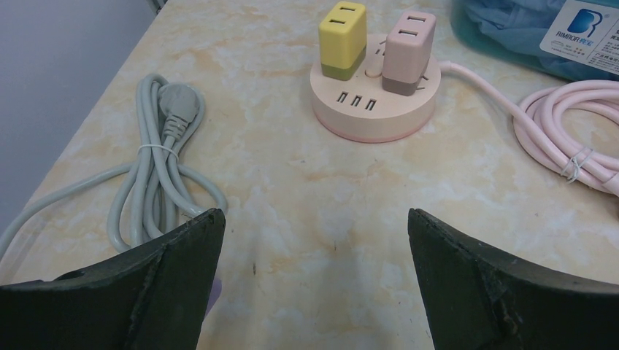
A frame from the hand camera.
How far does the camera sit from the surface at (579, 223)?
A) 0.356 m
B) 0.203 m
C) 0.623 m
B

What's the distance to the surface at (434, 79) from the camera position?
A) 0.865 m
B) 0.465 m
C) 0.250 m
C

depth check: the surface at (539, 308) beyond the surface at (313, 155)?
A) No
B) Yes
A

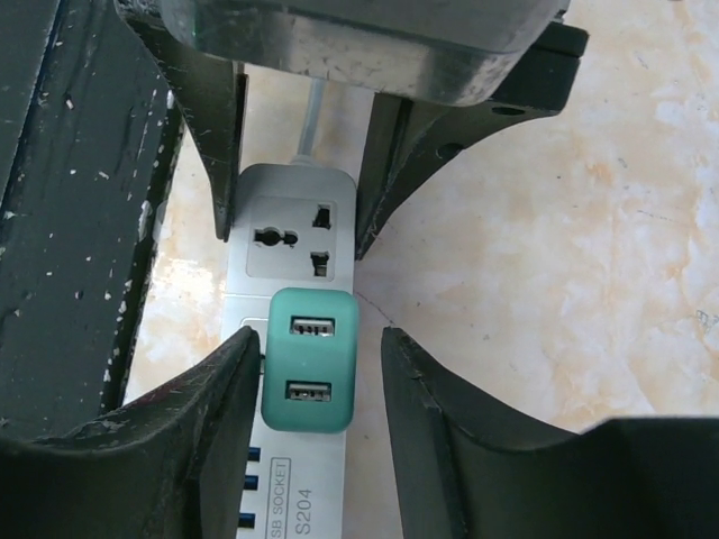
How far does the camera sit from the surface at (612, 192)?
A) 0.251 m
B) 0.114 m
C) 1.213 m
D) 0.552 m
A

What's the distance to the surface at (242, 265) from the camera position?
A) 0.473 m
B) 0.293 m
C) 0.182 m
C

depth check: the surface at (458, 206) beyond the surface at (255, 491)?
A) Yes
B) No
A

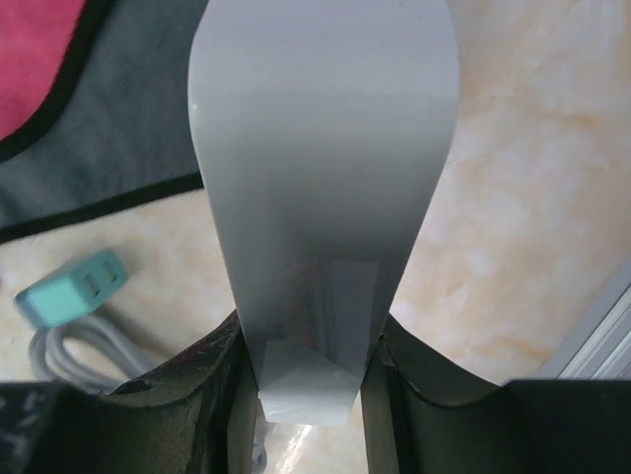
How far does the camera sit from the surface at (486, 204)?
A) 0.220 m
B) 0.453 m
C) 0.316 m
A

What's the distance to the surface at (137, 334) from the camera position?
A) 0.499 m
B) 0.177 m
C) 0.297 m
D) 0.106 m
C

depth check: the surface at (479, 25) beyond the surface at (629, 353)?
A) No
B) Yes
A

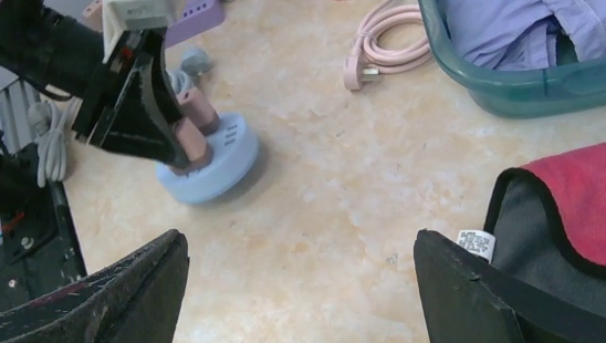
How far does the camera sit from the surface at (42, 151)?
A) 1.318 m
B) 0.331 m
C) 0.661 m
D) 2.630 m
C

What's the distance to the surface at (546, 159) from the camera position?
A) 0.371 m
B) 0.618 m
A

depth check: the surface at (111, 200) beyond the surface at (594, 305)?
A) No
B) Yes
B

